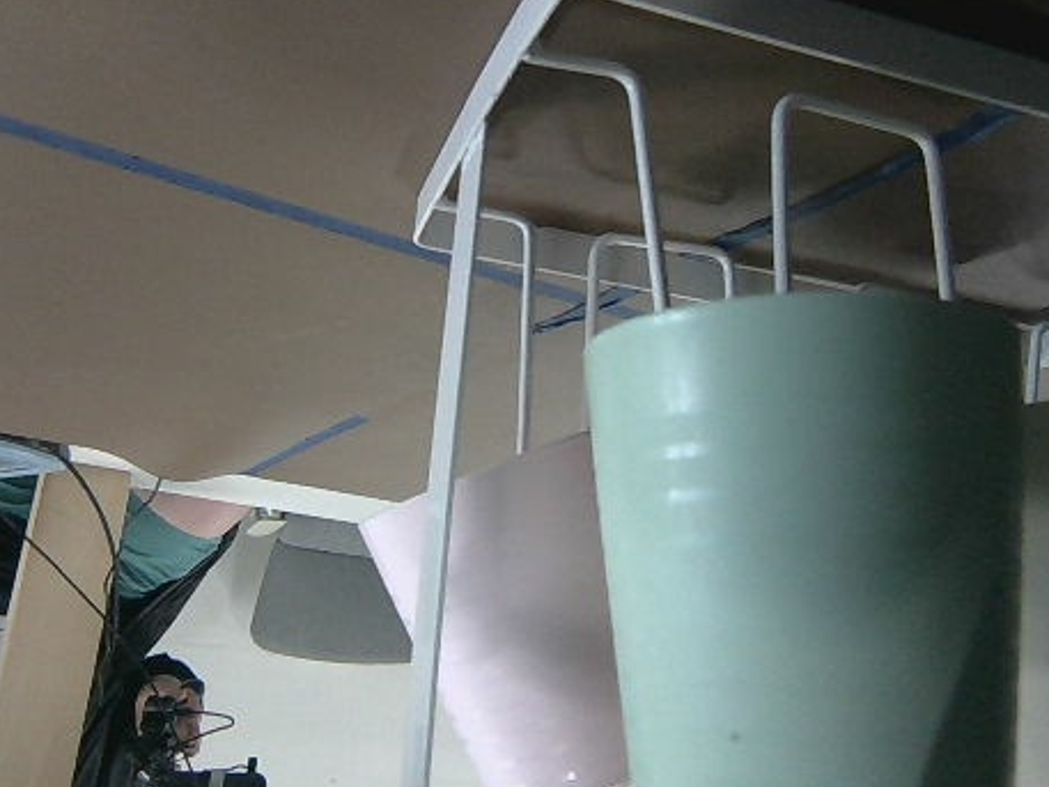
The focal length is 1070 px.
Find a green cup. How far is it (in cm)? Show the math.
Location: (811, 453)
Edges: (607, 571), (1018, 571)
Span in the image = 1018 - 607 = 411 px
Real span ≈ 6.3 cm
Distance from the camera = focal length · real span / span in the image = 1070 · 6.3 / 411 = 16.4 cm
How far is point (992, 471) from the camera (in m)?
0.161
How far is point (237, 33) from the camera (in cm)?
24.6
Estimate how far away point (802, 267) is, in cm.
34.3
